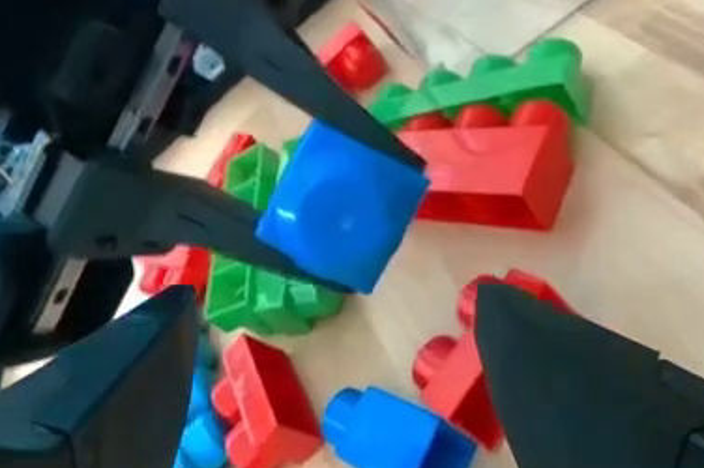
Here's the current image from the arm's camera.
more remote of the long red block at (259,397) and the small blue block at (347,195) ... The long red block
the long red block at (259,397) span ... 2.7 inches
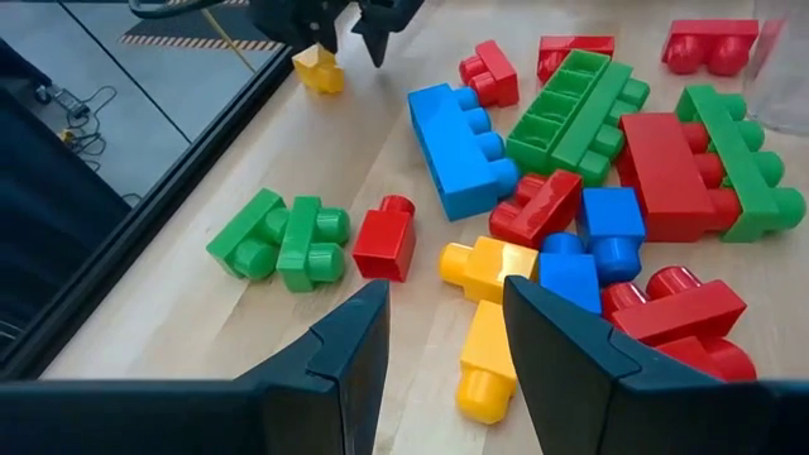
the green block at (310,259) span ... 2.4 inches
